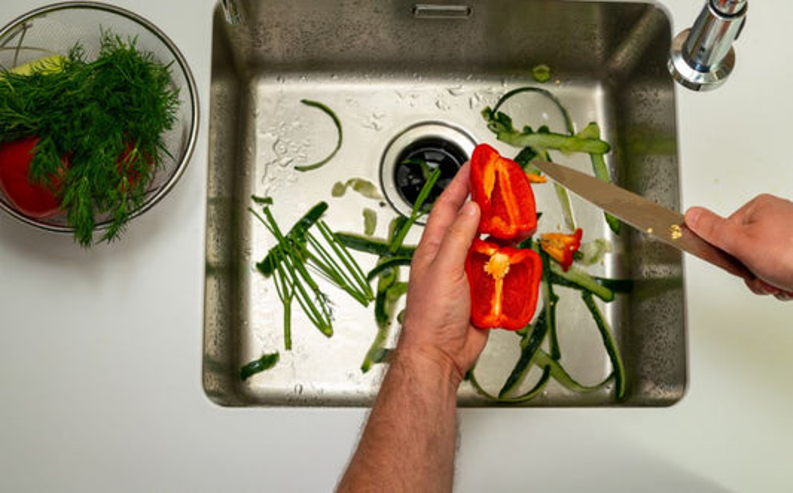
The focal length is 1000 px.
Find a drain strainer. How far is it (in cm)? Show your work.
Position in the image: (421, 161)
Edges: (386, 192), (460, 128)
Apparent size = sqrt((460 - 386)^2 + (192 - 128)^2) = 98 px
True size: about 10.7 cm
Depth = focal length * true size / apparent size = 1000 * 10.7 / 98 = 109.2 cm
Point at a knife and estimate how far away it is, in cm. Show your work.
Position in the image: (641, 216)
Edges: (534, 160), (755, 276)
Apparent size = sqrt((755 - 534)^2 + (276 - 160)^2) = 250 px
True size: about 22.1 cm
Depth = focal length * true size / apparent size = 1000 * 22.1 / 250 = 88.4 cm
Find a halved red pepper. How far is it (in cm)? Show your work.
Position in the image: (502, 195)
Edges: (479, 145), (519, 240)
Apparent size = sqrt((519 - 479)^2 + (240 - 145)^2) = 103 px
True size: about 9.3 cm
Depth = focal length * true size / apparent size = 1000 * 9.3 / 103 = 90.3 cm
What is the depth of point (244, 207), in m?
1.061
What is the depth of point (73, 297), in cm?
92.3
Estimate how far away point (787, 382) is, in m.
0.929
